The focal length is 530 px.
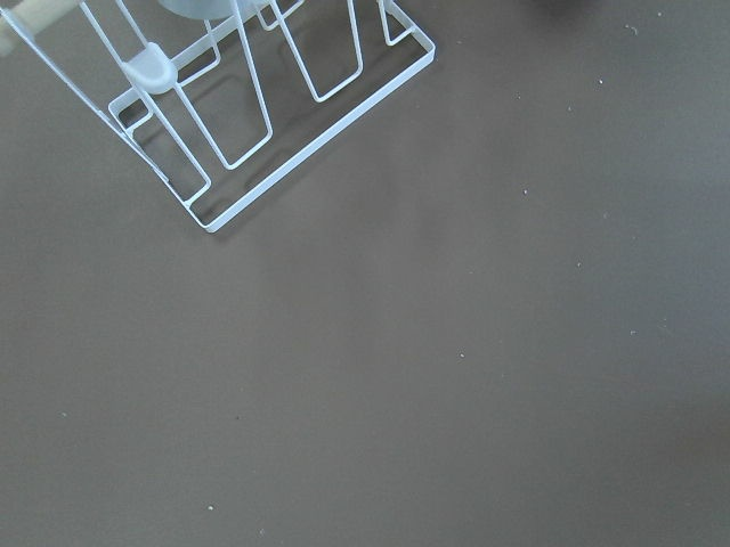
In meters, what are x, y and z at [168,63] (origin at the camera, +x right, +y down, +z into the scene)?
(-0.094, -0.102, 0.254)

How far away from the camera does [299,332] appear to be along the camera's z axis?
385 mm

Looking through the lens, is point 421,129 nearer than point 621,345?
No

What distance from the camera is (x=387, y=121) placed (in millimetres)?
416

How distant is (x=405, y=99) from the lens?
1.376 ft

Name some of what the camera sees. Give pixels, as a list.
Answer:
- wire rack [252,113]

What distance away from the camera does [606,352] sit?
14.74 inches

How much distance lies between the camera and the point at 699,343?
0.373 metres

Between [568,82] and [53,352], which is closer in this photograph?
[53,352]

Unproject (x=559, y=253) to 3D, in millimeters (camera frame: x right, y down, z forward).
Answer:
(142, -17, 390)

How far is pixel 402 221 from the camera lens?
0.399 metres

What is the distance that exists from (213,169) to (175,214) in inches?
1.82

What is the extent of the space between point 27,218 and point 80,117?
0.090 metres

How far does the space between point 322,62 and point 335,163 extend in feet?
0.288

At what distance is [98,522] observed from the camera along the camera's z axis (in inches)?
14.32

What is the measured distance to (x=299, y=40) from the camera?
1.417 feet

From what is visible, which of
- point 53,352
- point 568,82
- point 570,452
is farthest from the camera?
point 568,82

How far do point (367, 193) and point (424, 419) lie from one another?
0.172 metres
